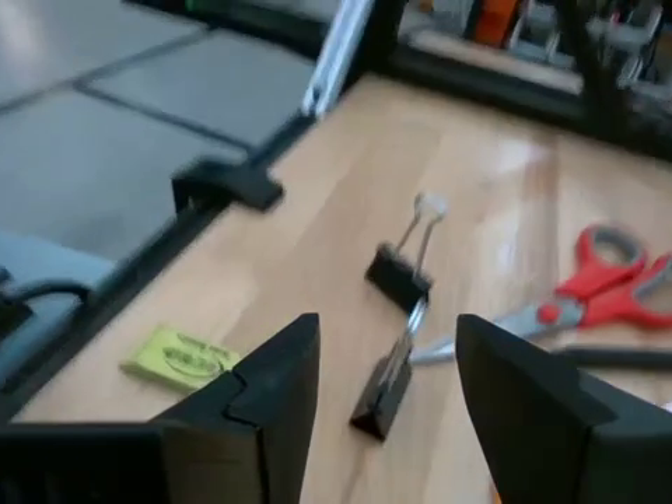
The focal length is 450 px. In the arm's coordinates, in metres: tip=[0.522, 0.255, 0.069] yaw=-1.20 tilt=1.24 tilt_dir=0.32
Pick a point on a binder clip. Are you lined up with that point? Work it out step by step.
Binder clip: at (385, 392)
Spot straight below the gripper: (346, 470)
Error right in the picture ≈ 0.012 m
Error up in the picture ≈ 0.021 m
Picture right, in the arm's axes = (cos(yaw), sin(yaw)) = (cos(-1.20), sin(-1.20)) = (0.362, -0.932)
Picture up, in the arm's axes = (-sin(yaw), cos(yaw)) = (0.932, 0.362)
Move = error right × picture right + error up × picture up = 0.012 × (0.362, -0.932) + 0.021 × (0.932, 0.362) = (0.024, -0.004) m
Target = tip + move = (0.522, 0.255) + (0.024, -0.004) = (0.546, 0.251) m
Length of the move = √(0.024² + (-0.004)²) = 0.024 m
Lined up (within 0.02 m)? 0.024 ≥ 0.02, so no
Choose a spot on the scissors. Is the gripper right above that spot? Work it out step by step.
Scissors: at (622, 286)
Spot straight below the gripper: (346, 470)
Error right in the picture ≈ 0.146 m
Error up in the picture ≈ 0.100 m
Picture right, in the arm's axes = (cos(yaw), sin(yaw)) = (cos(-1.20), sin(-1.20)) = (0.362, -0.932)
Picture up, in the arm's axes = (-sin(yaw), cos(yaw)) = (0.932, 0.362)
Move = error right × picture right + error up × picture up = 0.146 × (0.362, -0.932) + 0.100 × (0.932, 0.362) = (0.146, -0.100) m
Target = tip + move = (0.522, 0.255) + (0.146, -0.100) = (0.668, 0.155) m
Length of the move = √(0.146² + (-0.100)²) = 0.177 m
Lined up (within 0.02 m)? 0.177 ≥ 0.02, so no
